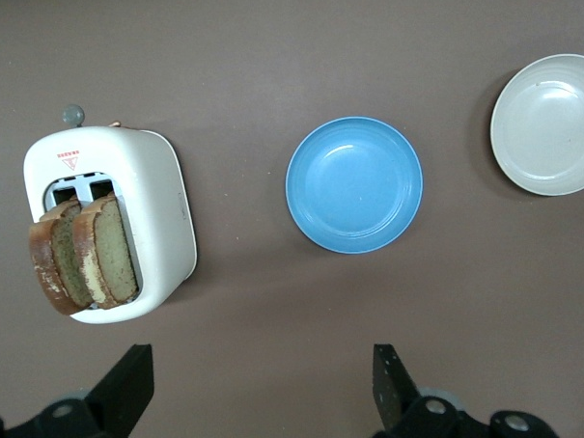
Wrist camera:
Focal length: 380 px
From the gripper's fingertips, what is the position of the tan bread slice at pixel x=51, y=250, in centimeters? Axes: x right, y down, z forward. (-20.8, -2.6, 17.9)
